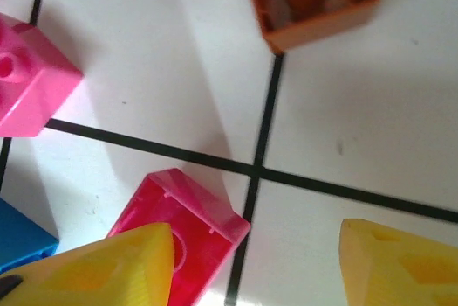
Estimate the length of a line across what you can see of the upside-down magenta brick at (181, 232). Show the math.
Physical span ≈ 3.4 cm
Edge pixels: (144, 179), (213, 278)
Span in pixels = √((213 - 144)² + (278 - 179)²) = 121 px
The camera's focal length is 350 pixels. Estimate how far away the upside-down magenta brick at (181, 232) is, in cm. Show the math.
Distance = focal length · physical span / span in pixels = 350 · 3.4 / 121 = 9.8 cm
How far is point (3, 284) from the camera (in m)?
0.061
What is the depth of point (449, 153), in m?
0.103
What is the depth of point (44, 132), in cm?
13.1
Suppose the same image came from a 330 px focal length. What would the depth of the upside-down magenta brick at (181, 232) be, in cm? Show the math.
Distance = focal length · physical span / span in pixels = 330 · 3.4 / 121 = 9.3 cm
